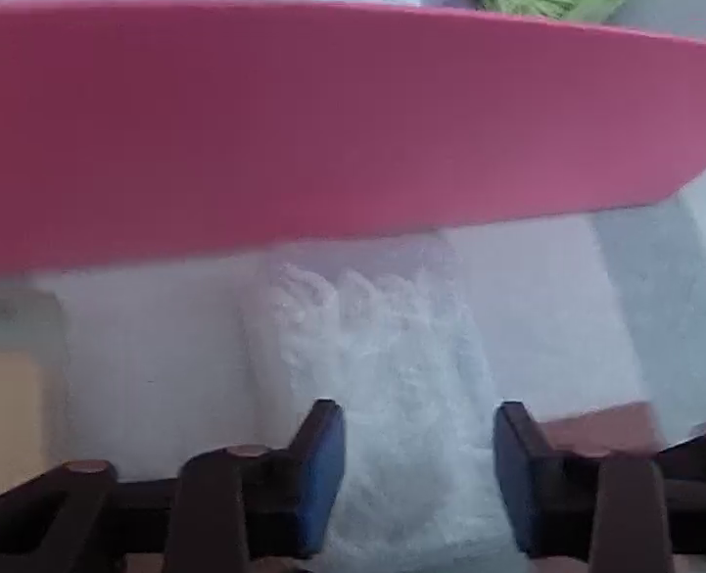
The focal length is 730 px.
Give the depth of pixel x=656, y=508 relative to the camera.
It's roughly 8.1 centimetres from the lens.
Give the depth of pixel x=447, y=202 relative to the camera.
It's roughly 23.0 centimetres from the lens.
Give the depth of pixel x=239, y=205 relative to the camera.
It's roughly 19.0 centimetres from the lens.
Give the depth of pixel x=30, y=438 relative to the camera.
It's roughly 15.0 centimetres from the lens.
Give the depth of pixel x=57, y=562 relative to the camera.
It's roughly 7.3 centimetres from the lens.
